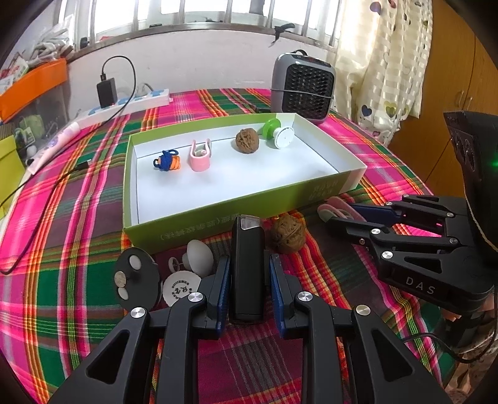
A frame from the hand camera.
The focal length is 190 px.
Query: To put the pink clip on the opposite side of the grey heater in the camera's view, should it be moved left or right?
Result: right
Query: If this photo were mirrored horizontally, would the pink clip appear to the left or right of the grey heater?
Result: right
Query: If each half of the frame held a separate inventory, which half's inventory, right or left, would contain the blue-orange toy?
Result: left
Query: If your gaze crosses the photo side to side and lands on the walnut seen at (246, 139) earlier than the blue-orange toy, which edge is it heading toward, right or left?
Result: left
